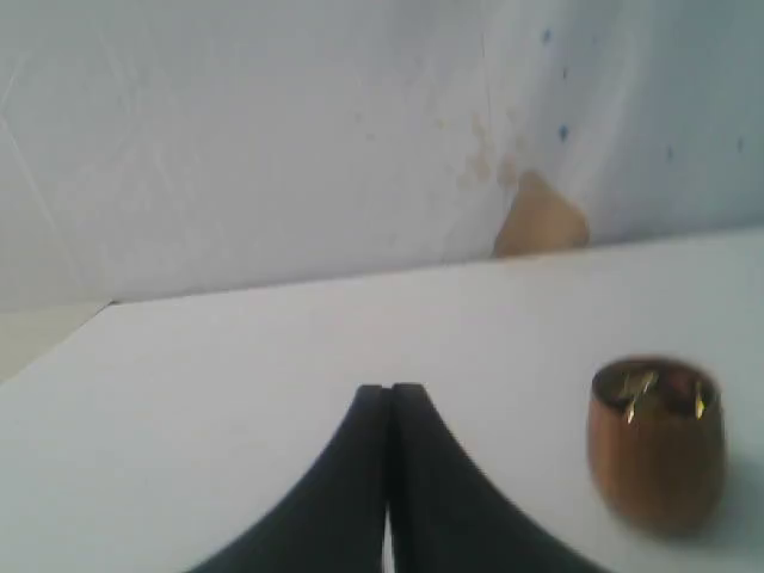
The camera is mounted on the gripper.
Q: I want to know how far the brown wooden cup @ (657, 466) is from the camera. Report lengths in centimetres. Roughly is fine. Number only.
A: 31
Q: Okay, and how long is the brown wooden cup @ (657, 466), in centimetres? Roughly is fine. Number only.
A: 10
